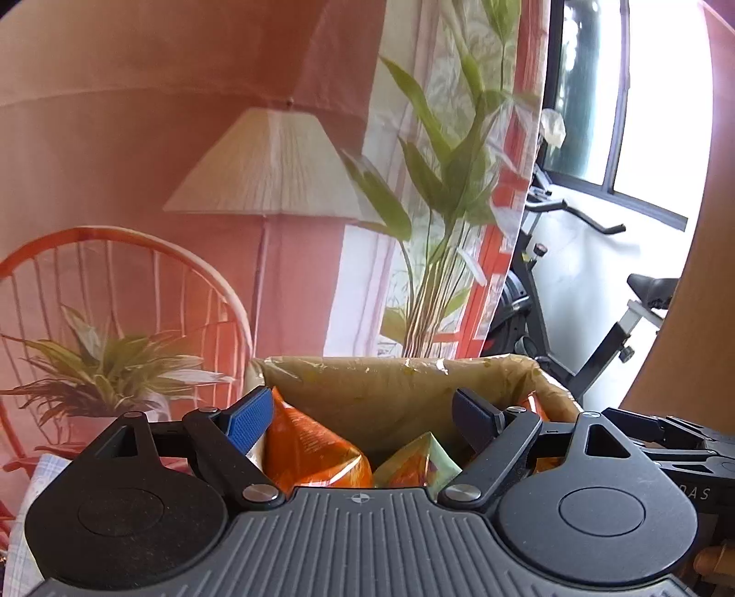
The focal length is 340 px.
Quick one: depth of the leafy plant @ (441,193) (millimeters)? Depth: 475 millimeters.
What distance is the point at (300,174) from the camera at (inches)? It's about 14.1 inches away.
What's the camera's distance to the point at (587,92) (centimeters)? Looks like 117.8 centimeters.
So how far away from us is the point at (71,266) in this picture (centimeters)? I'd say 26.2 centimeters.
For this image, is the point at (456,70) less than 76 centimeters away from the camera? yes
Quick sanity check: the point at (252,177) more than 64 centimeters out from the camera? no
